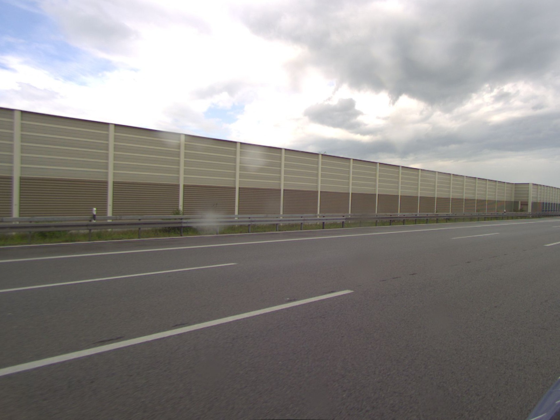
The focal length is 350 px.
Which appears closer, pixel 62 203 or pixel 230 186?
pixel 62 203

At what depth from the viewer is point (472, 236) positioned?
685 inches

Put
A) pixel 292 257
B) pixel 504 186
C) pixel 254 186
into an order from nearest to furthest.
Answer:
1. pixel 292 257
2. pixel 254 186
3. pixel 504 186

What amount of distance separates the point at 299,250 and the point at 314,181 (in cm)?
1776

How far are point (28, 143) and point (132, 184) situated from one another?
16.4 feet

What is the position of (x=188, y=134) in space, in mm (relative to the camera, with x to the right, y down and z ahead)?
(-5692, -4548, 21813)

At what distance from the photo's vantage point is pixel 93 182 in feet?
61.3

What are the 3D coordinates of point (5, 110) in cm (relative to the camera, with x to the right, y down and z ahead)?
(-1273, -442, 1649)

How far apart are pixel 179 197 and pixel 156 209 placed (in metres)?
1.54

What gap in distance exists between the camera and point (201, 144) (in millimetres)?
22509

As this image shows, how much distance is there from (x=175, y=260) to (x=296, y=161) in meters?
19.2

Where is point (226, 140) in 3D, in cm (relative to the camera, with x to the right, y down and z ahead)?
(-361, -453, 2364)

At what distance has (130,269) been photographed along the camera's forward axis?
8.16 m

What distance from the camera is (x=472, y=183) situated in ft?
157

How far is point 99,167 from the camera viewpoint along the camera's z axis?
62.3 feet

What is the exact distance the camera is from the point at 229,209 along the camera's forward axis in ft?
78.1

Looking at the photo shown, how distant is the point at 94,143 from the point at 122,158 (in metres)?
1.54

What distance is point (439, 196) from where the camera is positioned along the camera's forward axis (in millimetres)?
41753

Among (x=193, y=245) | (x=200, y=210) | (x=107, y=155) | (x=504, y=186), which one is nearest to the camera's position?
(x=193, y=245)

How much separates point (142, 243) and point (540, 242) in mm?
16154

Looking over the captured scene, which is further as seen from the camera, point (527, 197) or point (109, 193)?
point (527, 197)

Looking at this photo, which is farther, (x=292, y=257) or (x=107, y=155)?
(x=107, y=155)

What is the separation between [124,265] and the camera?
8.78m
